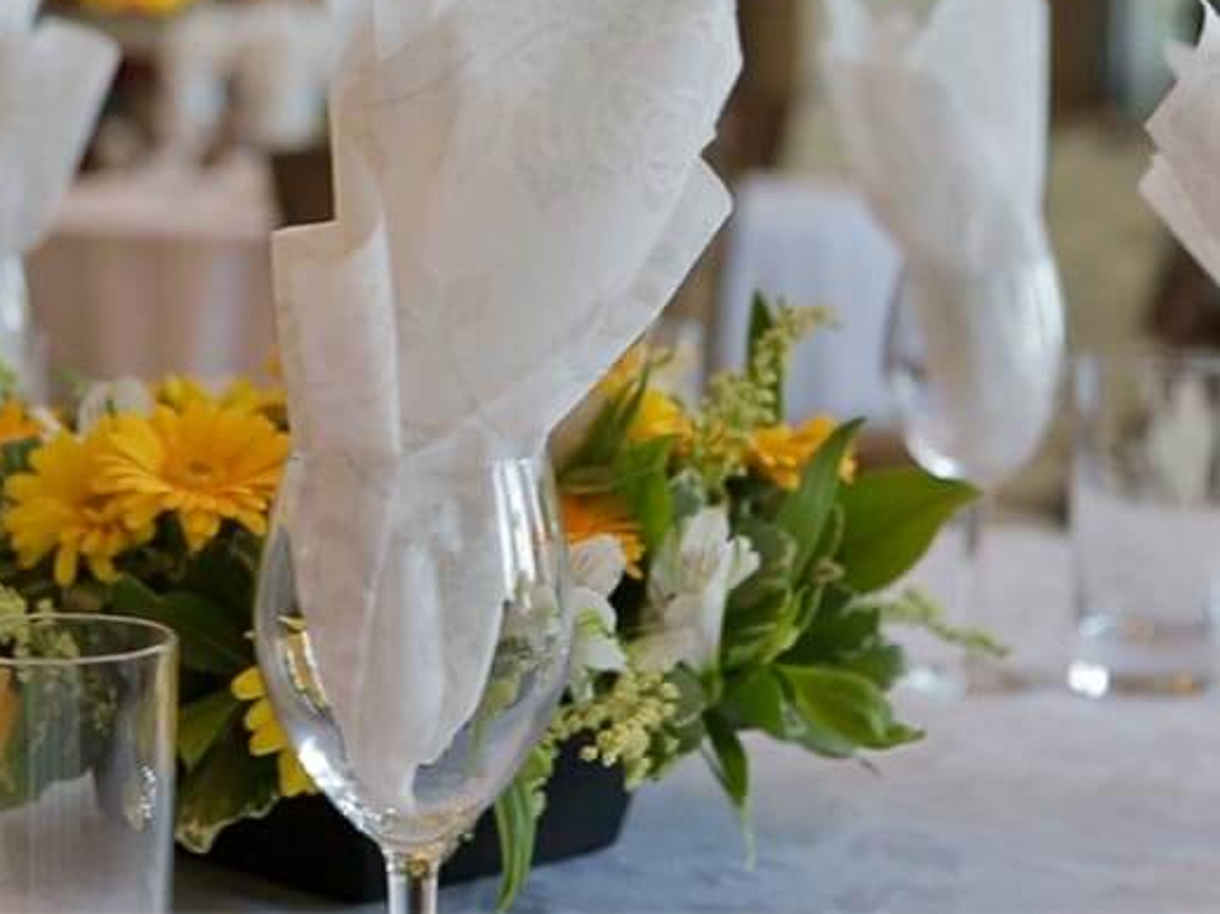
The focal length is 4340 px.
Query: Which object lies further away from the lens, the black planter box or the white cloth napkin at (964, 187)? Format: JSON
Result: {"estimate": "white cloth napkin"}
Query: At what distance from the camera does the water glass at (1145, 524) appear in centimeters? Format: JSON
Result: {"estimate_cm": 193}
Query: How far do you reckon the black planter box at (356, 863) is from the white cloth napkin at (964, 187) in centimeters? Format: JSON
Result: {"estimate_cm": 52}
